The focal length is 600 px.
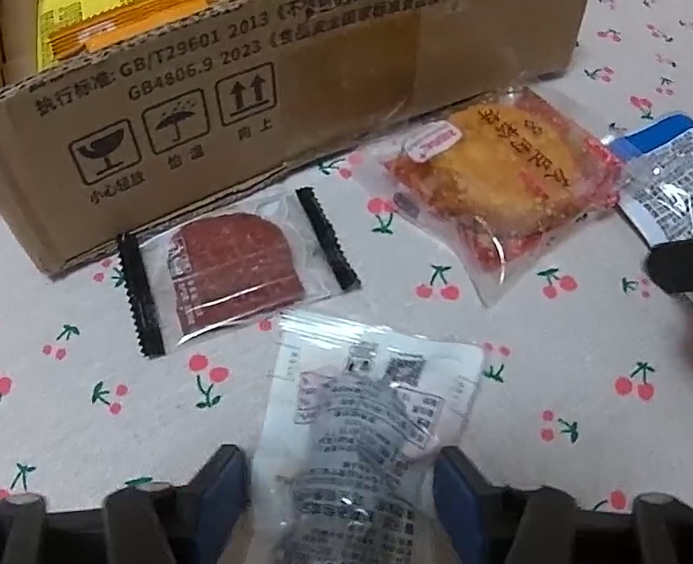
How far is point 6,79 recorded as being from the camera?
9.43 inches

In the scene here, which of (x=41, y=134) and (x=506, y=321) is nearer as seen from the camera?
(x=41, y=134)

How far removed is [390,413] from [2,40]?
0.917ft

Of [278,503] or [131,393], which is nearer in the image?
[278,503]

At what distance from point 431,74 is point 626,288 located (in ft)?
0.352

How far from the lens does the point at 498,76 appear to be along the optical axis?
0.792 ft

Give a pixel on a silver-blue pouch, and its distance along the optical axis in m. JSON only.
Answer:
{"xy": [686, 196], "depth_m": 0.212}

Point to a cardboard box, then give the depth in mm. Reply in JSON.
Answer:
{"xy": [267, 97], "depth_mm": 188}

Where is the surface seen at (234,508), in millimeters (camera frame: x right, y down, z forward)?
(-25, 50, 125)

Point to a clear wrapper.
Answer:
(233, 267)

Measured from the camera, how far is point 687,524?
0.256ft

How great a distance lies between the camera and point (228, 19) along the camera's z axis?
0.514 ft

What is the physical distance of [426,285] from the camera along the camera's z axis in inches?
7.74

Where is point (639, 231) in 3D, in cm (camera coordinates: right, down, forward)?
(11.3, -2.1, 21.2)

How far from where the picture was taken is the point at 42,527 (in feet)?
0.257

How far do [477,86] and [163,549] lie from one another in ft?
0.718

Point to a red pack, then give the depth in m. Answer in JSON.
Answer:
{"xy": [501, 178], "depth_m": 0.197}

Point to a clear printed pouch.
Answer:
[365, 445]

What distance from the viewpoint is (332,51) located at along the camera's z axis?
186mm

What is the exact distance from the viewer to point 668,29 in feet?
1.005

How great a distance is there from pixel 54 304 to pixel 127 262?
31mm

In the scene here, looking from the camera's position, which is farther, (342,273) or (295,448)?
(342,273)
